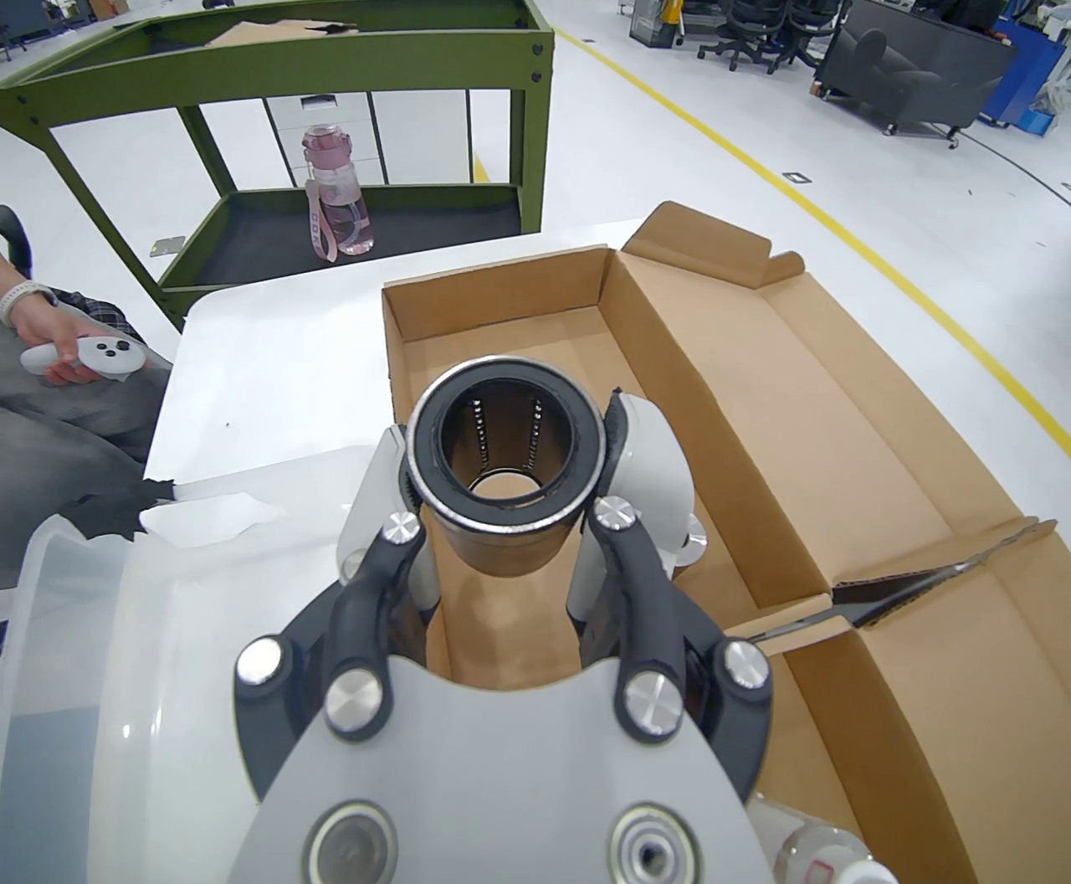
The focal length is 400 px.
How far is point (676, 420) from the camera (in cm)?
31.0
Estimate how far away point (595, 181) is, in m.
1.766
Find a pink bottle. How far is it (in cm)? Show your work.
Location: (332, 188)
Endpoints: (309, 197), (359, 185)
Span in the image = √((359 - 309)² + (197 - 185)²) = 51 px
Real span ≈ 9.0 cm
Distance from the camera = focal length × real span / span in the image = 400 × 9.0 / 51 = 70.6 cm
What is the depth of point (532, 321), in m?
0.407
